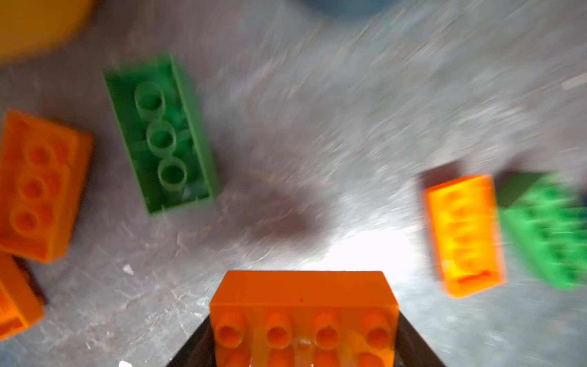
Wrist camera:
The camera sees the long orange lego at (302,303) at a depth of 73 millimetres.
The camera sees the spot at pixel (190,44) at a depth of 127 millimetres.
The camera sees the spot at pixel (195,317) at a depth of 141 millimetres.
